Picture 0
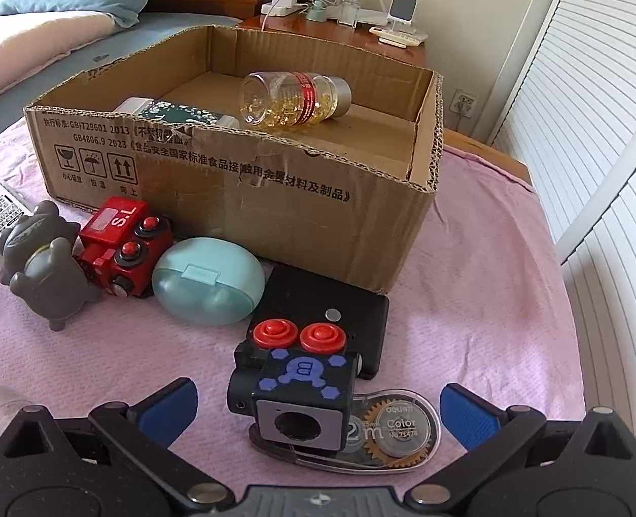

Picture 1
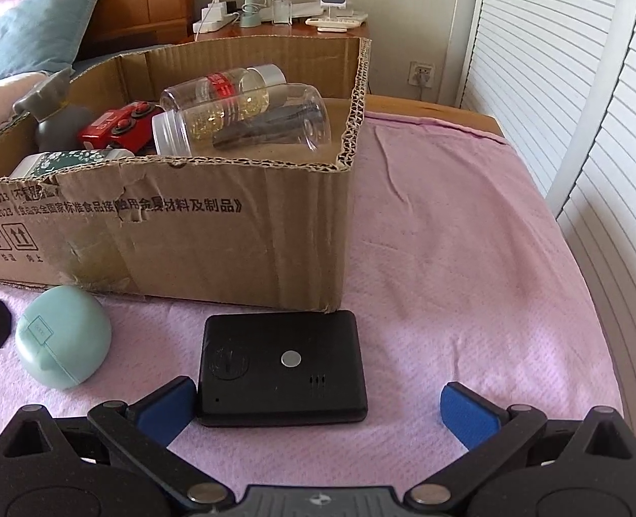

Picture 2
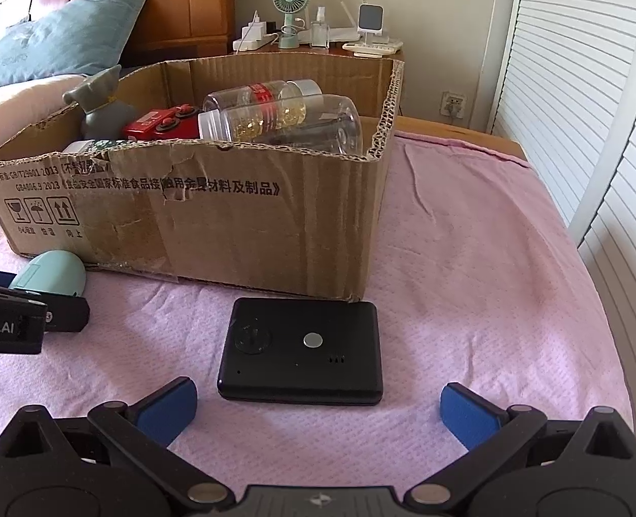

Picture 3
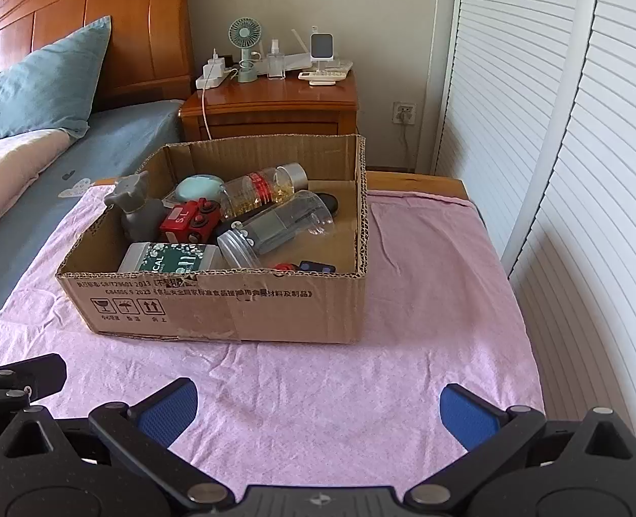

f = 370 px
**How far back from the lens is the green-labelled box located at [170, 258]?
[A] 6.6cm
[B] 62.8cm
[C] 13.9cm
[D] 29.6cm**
D

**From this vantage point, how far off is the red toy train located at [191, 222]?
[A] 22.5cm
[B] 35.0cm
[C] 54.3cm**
B

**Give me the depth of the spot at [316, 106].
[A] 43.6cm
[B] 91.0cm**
B

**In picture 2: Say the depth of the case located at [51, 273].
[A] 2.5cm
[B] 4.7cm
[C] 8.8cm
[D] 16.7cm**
D

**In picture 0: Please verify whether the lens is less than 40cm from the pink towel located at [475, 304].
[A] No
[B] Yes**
B

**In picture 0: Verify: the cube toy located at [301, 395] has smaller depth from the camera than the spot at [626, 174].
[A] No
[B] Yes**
B

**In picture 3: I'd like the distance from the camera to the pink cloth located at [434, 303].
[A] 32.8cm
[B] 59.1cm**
A

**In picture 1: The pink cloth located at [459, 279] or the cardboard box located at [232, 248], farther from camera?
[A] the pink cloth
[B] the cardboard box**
A

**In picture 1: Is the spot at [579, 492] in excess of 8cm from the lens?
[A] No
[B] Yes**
A

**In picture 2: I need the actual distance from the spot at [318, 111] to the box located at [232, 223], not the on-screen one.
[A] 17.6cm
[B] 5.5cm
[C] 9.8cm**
C

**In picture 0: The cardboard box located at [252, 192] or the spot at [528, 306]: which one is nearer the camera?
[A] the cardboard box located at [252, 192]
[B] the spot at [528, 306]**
A

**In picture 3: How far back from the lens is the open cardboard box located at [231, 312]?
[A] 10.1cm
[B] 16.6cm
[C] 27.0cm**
C

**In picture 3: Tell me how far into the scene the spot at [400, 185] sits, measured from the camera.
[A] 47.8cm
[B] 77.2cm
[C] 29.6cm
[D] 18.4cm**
A

